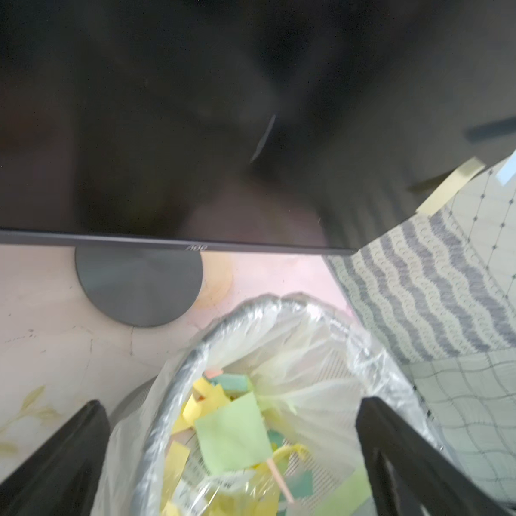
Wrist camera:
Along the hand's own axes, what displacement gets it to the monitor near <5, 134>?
Left: 114 millimeters, up: 72 millimeters, forward: 91 millimeters

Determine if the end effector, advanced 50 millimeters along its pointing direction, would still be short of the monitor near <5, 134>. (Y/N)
Y

